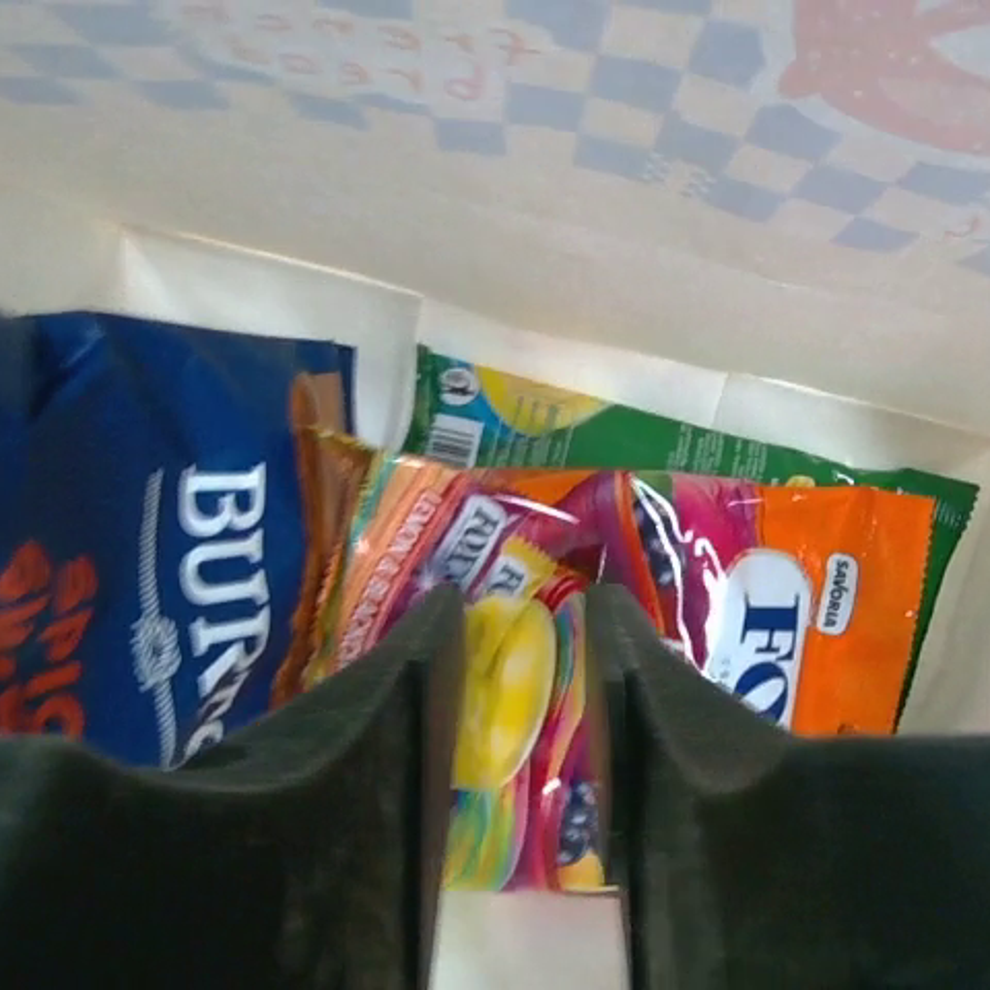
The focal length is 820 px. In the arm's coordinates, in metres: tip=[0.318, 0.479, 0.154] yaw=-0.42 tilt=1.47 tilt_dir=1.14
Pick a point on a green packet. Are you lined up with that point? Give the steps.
Green packet: at (481, 417)
Going straight down, the gripper lands at: (484, 705)
Offset right in the picture ~ -0.006 m
Offset up in the picture ~ 0.073 m
Picture right, in the arm's axes = (cos(yaw), sin(yaw)) = (cos(-0.42), sin(-0.42)) = (0.913, -0.408)
Picture up, in the arm's axes = (-sin(yaw), cos(yaw)) = (0.408, 0.913)
Move = offset right * picture right + offset up * picture up = -0.006 * (0.913, -0.408) + 0.073 * (0.408, 0.913) = (0.024, 0.069) m
Target = tip + move = (0.318, 0.479) + (0.024, 0.069) = (0.342, 0.548) m
Distance to move = sqrt(0.024**2 + 0.069**2) = 0.073 m
Lined up (within 0.02 m)? 0.073 >= 0.02, so no
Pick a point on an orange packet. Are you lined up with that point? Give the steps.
Orange packet: at (788, 588)
Going straight down, the gripper lands at: (484, 705)
Offset right in the picture ~ 0.072 m
Offset up in the picture ~ 0.026 m
Picture right, in the arm's axes = (cos(yaw), sin(yaw)) = (cos(-0.42), sin(-0.42)) = (0.913, -0.408)
Picture up, in the arm's axes = (-sin(yaw), cos(yaw)) = (0.408, 0.913)
Move = offset right * picture right + offset up * picture up = 0.072 * (0.913, -0.408) + 0.026 * (0.408, 0.913) = (0.076, -0.006) m
Target = tip + move = (0.318, 0.479) + (0.076, -0.006) = (0.394, 0.473) m
Distance to move = sqrt(0.076**2 + (-0.006)**2) = 0.076 m
Lined up (within 0.02 m)? 0.076 >= 0.02, so no
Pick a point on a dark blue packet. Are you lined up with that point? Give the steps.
Dark blue packet: at (100, 500)
Going straight down, the gripper lands at: (484, 705)
Offset right in the picture ~ -0.076 m
Offset up in the picture ~ 0.012 m
Picture right, in the arm's axes = (cos(yaw), sin(yaw)) = (cos(-0.42), sin(-0.42)) = (0.913, -0.408)
Picture up, in the arm's axes = (-sin(yaw), cos(yaw)) = (0.408, 0.913)
Move = offset right * picture right + offset up * picture up = -0.076 * (0.913, -0.408) + 0.012 * (0.408, 0.913) = (-0.064, 0.042) m
Target = tip + move = (0.318, 0.479) + (-0.064, 0.042) = (0.254, 0.521) m
Distance to move = sqrt((-0.064)**2 + 0.042**2) = 0.077 m
Lined up (within 0.02 m)? 0.077 >= 0.02, so no
